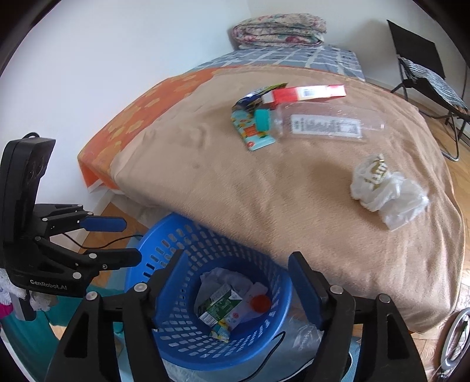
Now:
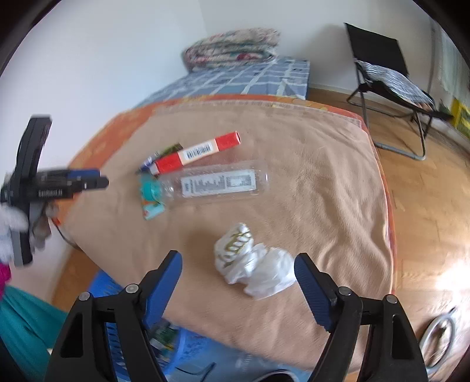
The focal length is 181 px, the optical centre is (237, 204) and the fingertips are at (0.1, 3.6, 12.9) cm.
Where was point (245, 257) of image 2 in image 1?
[391, 180]
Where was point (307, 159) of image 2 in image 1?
[391, 126]
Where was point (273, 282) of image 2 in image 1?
[416, 203]
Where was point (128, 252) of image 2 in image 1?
[228, 184]
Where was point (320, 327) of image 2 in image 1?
[430, 265]
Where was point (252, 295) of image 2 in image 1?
[389, 224]
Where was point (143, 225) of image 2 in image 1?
[247, 156]
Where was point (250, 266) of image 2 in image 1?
[398, 187]
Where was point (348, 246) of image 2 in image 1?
[437, 196]
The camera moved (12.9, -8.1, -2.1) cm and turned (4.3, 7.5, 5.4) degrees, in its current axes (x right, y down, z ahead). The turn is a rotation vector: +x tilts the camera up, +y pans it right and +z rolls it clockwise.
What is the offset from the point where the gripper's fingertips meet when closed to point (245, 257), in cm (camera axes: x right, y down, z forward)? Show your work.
Same point in image 1: (391, 180)
Lens distortion: too large to triangulate
Estimated depth ≈ 17.5 cm
Right of the camera ≈ 0.8 cm
Down from the camera ≈ 5.3 cm
From the fingertips = (right, down, depth) - fingertips = (0.8, 5.3, 17.5) - (0.1, 3.6, 12.9) = (0.7, 1.7, 4.6) cm
Between the fingers? no
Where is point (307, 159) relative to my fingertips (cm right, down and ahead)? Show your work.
Same point in image 1: (391, 126)
Lens distortion: too large to triangulate
Estimated depth ≈ 29.6 cm
Right of the camera ≈ 12.5 cm
Down from the camera ≈ -7.8 cm
From the fingertips = (right, down, depth) - fingertips = (12.5, -7.8, 29.6) - (0.1, 3.6, 12.9) = (12.4, -11.4, 16.7) cm
Between the fingers? no
